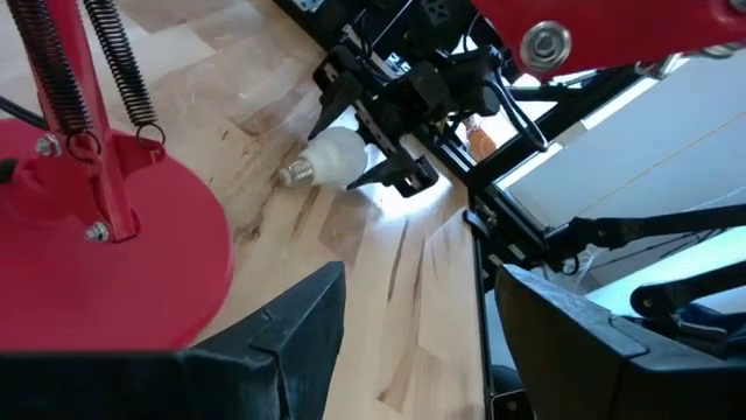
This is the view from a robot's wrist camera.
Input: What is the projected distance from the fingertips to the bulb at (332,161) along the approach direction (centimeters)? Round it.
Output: ~26cm
